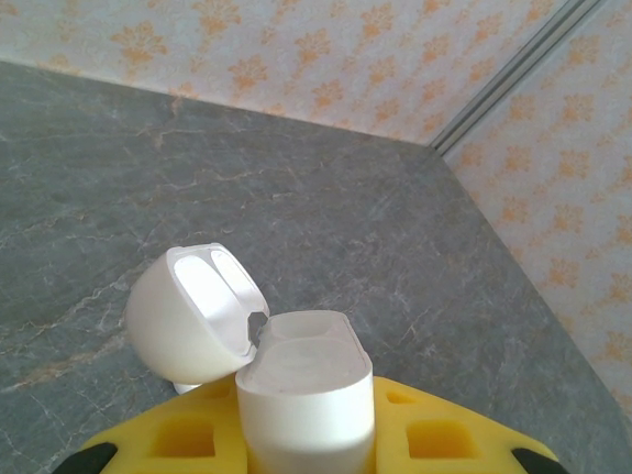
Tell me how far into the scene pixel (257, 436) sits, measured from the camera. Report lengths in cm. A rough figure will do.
6 cm from the camera.

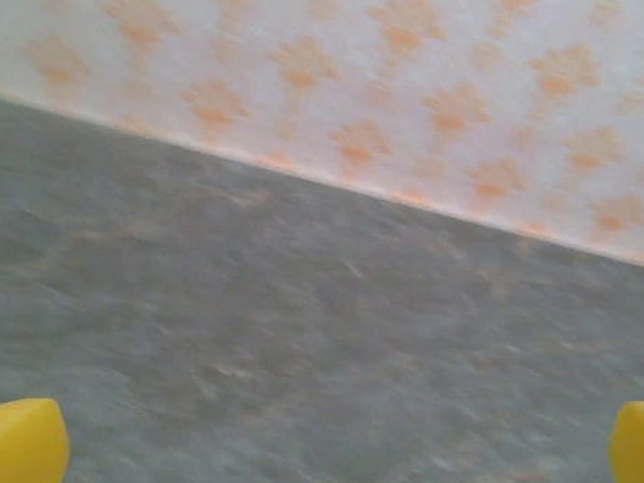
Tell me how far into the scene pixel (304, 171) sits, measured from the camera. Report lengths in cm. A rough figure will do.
54 cm from the camera.

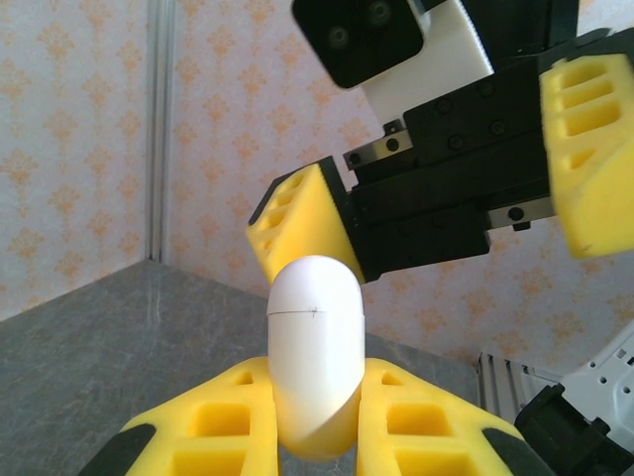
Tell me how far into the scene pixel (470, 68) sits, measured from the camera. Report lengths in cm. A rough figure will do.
15 cm from the camera.

